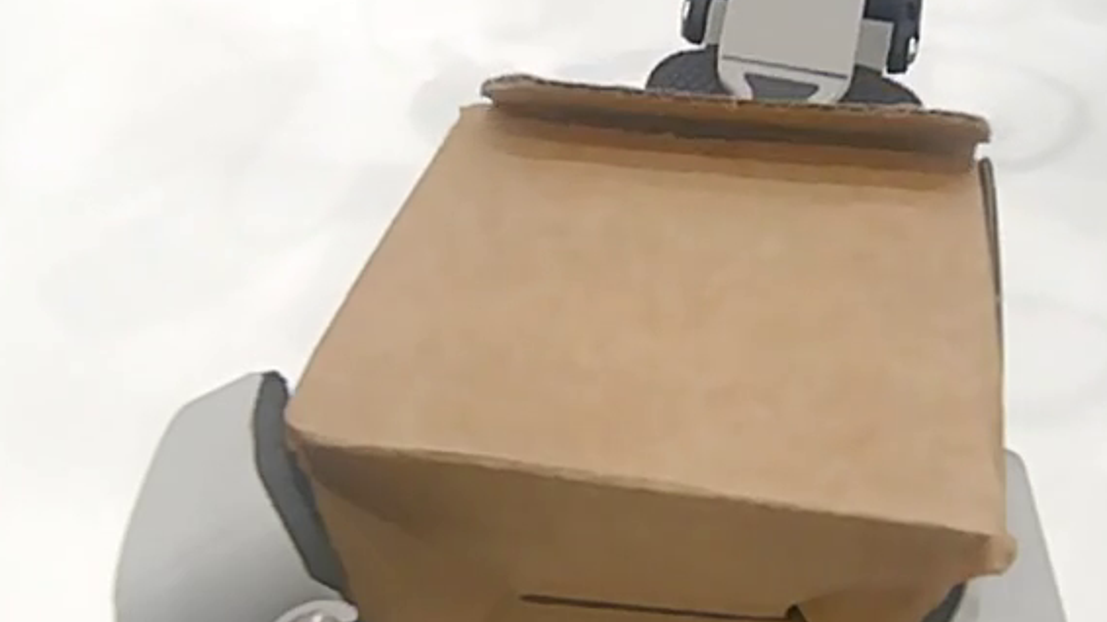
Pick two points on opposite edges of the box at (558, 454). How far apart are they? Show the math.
Real size ~ 7.6 cm
Endpoints: (292, 435), (1002, 488)
Size in the image = sqrt((1002 - 292)**2 + (488 - 435)**2) = 712 px
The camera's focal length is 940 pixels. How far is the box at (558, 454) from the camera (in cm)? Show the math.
Distance from the camera = focal length * real size / size in the image = 940 * 7.6 / 712 = 10.0 cm
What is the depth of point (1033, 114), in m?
0.308
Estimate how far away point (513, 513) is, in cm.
10.7
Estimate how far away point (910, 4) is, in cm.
19.3
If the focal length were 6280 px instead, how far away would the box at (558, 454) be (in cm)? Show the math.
Distance from the camera = focal length * real size / size in the image = 6280 * 7.6 / 712 = 67.0 cm
